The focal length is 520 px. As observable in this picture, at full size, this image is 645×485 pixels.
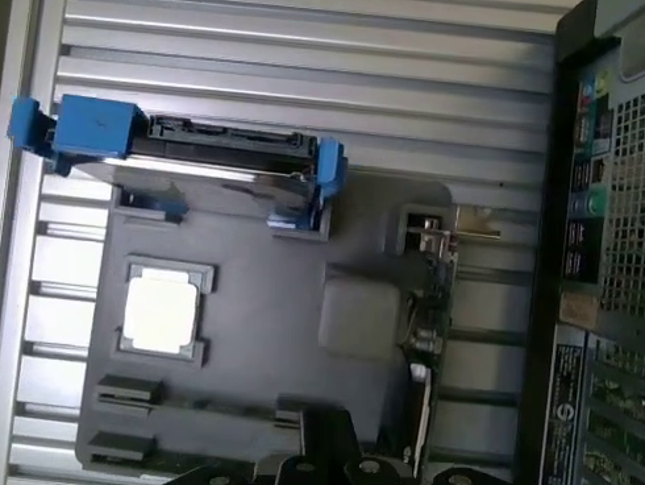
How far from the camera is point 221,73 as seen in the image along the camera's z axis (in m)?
0.340

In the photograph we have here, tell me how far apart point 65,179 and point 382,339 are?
250 mm

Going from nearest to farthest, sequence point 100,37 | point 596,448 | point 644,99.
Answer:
point 644,99, point 596,448, point 100,37

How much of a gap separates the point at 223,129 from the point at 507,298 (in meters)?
0.241

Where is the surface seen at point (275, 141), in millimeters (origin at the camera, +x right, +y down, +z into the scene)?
(-17, -36, 182)

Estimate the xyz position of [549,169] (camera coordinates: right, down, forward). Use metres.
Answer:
(0.141, -0.046, 0.332)

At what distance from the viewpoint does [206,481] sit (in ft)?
0.324

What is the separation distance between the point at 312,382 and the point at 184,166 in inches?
7.69

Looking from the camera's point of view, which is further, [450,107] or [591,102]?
[450,107]

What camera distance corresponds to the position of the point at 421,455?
0.860 ft

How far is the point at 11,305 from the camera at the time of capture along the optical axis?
1.078 ft

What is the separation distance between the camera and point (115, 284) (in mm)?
324

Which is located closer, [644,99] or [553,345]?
[644,99]

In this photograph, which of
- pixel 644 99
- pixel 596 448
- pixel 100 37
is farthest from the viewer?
pixel 100 37

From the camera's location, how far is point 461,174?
34.8cm

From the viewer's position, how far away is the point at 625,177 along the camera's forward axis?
278 millimetres

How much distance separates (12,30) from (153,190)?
189 mm

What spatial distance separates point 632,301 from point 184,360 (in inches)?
9.71

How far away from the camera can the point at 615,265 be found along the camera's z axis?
0.280 m

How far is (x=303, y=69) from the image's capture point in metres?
0.343

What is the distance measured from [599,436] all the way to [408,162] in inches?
7.80

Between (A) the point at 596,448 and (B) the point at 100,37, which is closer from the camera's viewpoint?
(A) the point at 596,448

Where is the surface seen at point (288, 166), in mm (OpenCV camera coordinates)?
(-12, -27, 183)
